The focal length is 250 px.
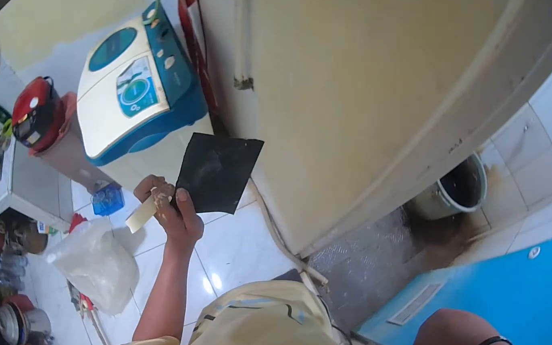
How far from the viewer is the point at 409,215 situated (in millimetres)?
1550

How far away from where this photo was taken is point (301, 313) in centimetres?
44.7

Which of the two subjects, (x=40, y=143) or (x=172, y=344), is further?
(x=40, y=143)

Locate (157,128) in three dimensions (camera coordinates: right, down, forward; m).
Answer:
(-0.362, -0.138, 0.696)

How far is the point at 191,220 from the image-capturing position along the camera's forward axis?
342 mm

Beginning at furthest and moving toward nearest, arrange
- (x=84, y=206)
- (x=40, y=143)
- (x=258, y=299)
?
(x=84, y=206), (x=40, y=143), (x=258, y=299)

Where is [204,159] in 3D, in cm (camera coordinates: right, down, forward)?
(-9.6, -1.7, 32.4)

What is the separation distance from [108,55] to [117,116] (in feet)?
1.36

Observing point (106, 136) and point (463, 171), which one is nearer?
point (106, 136)

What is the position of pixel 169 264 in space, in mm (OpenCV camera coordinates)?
(-168, 147, 353)

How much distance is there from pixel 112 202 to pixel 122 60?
36.56 inches

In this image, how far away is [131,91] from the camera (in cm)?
69.7

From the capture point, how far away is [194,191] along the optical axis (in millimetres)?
341

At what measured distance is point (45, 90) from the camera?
2.419 feet

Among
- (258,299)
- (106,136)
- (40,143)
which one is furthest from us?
(40,143)

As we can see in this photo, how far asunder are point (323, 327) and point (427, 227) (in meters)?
1.43

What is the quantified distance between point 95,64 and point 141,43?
0.25 metres

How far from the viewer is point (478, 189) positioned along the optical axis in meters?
1.21

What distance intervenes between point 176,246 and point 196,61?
890 mm

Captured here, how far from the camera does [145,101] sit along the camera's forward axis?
0.68m

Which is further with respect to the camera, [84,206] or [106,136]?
[84,206]

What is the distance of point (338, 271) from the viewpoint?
137.4 centimetres

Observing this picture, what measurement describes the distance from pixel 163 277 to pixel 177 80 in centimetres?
58.0
